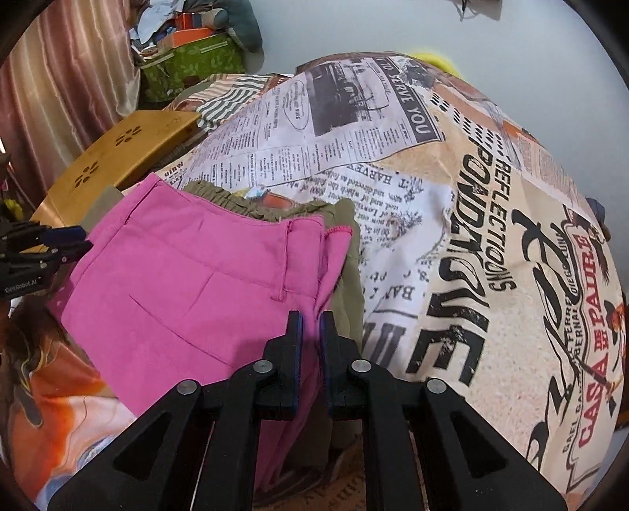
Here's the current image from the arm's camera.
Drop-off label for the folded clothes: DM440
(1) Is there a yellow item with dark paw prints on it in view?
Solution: Yes, there is.
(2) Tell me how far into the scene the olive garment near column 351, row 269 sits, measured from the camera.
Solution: 163 millimetres.
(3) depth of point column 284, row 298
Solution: 134 millimetres.
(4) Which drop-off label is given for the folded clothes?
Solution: The drop-off label for the folded clothes is DM440.
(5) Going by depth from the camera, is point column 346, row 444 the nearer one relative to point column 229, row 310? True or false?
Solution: True.
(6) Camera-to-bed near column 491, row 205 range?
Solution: 201 millimetres.
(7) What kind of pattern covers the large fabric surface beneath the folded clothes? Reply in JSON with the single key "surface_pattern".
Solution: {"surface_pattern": "newspaper-style print"}
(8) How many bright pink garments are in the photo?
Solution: There is one bright pink garment.
